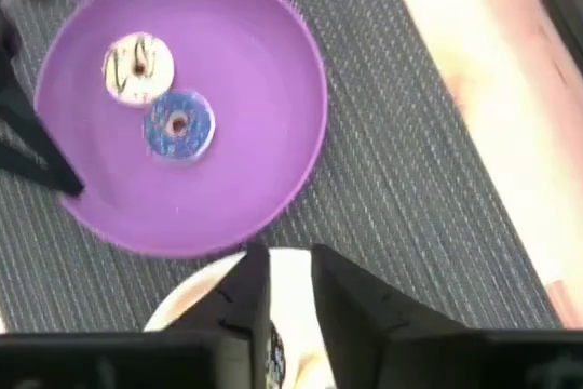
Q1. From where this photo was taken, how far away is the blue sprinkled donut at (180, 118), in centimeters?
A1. Looks like 23.2 centimeters.

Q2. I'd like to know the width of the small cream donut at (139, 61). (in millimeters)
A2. It's about 49 millimeters across.

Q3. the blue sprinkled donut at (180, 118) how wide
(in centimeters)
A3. Probably around 4.9 centimeters.

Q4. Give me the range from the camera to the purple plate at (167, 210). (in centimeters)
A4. The depth is 23.7 centimeters.

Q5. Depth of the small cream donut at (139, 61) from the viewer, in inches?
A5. About 9.3 inches.

